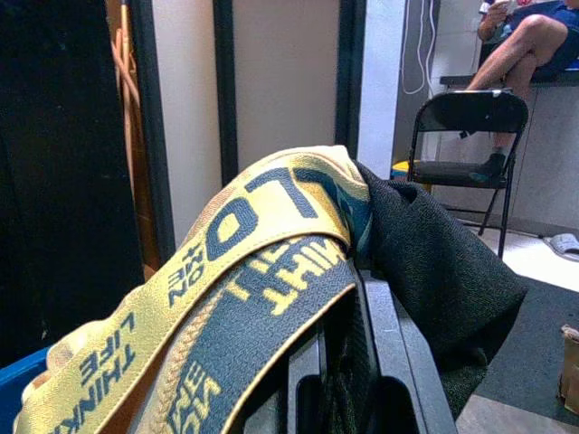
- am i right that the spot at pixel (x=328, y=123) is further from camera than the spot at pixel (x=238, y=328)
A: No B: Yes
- B: Yes
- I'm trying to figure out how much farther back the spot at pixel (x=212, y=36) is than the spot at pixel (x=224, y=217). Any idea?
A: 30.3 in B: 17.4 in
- A: 30.3 in
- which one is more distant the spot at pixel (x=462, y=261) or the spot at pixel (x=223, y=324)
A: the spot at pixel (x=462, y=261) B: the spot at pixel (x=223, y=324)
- A: the spot at pixel (x=462, y=261)
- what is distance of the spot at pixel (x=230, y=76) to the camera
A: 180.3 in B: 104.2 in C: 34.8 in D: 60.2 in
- C: 34.8 in
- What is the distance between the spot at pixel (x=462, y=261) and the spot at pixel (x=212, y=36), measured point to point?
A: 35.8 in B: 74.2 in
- A: 35.8 in
